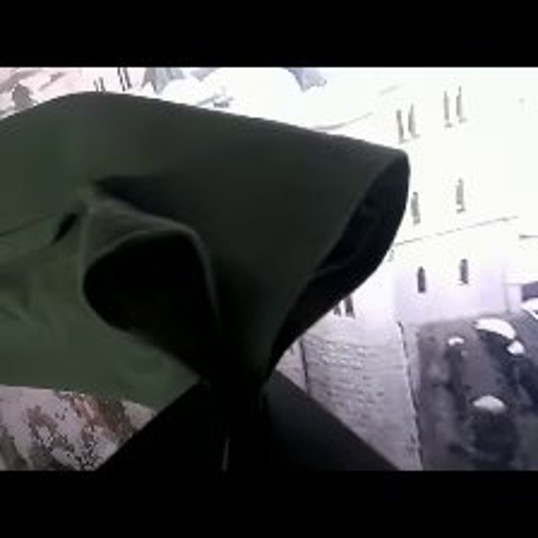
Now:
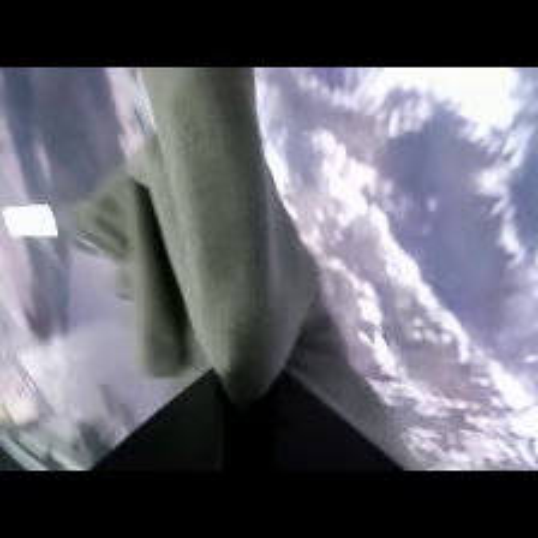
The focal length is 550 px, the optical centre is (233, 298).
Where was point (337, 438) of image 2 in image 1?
on the gripper
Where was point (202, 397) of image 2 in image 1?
on the gripper
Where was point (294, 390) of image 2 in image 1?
on the gripper
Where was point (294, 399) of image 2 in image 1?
on the gripper
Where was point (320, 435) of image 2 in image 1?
on the gripper
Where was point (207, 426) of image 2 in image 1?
on the gripper
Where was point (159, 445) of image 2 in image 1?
on the gripper
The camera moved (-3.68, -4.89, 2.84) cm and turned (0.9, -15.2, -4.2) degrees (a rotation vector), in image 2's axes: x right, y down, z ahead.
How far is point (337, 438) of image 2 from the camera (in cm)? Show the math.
In image 1: it moves with the camera, so can't triangulate
Estimated depth ≈ 10.9 cm
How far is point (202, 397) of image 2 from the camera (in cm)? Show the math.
In image 1: it moves with the camera, so can't triangulate
Estimated depth ≈ 13.2 cm
